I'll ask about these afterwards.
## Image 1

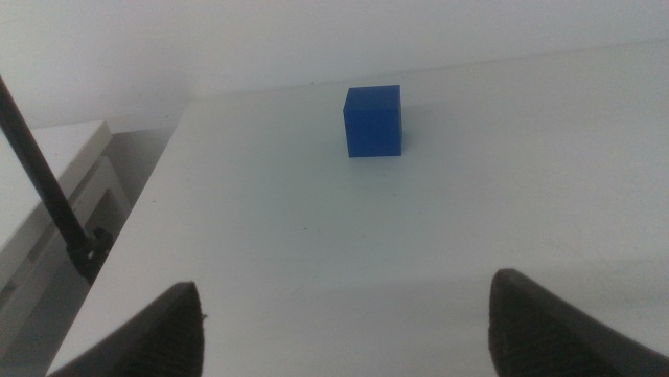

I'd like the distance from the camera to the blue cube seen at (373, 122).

0.408 metres.

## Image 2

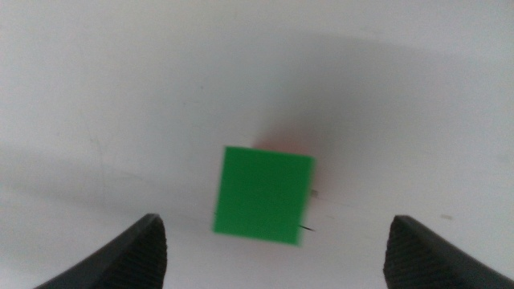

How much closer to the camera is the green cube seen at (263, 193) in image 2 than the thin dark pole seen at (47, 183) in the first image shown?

0.205 metres.

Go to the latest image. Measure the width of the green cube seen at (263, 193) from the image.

0.051 metres.

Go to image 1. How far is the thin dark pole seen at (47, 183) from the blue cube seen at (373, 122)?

0.288 metres.

